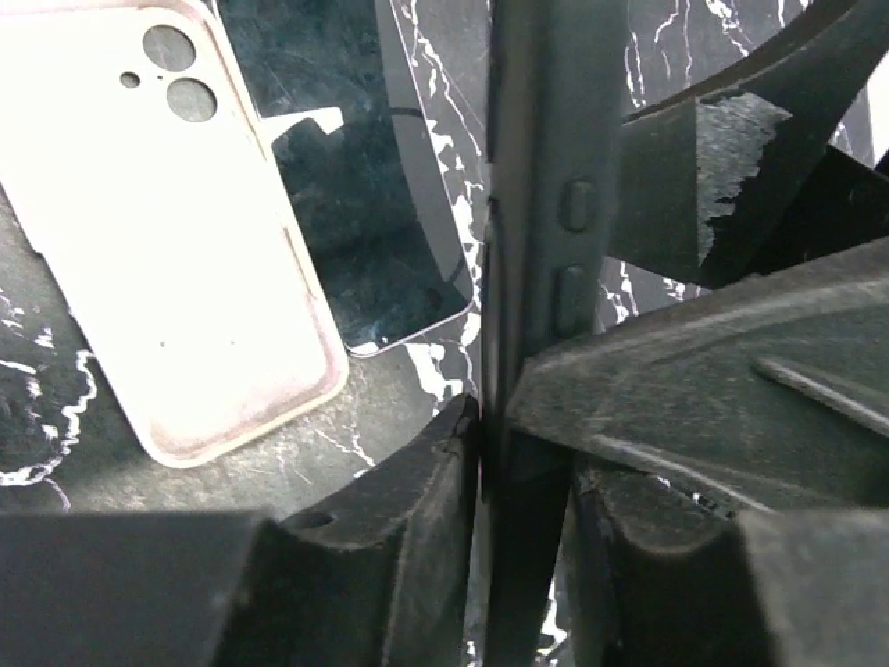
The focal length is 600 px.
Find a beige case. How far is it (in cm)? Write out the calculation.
Location: (147, 198)
Edge pixels: (40, 251), (261, 140)
Size in pixels = √((261 - 40)² + (251 - 140)²) = 247 px
Physical size ≈ 7.9 cm
Distance from the camera = focal length · physical size / size in pixels = 600 · 7.9 / 247 = 19.2 cm
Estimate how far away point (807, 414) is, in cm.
9.1
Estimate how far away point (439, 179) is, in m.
0.271
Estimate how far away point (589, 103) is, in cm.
7.1
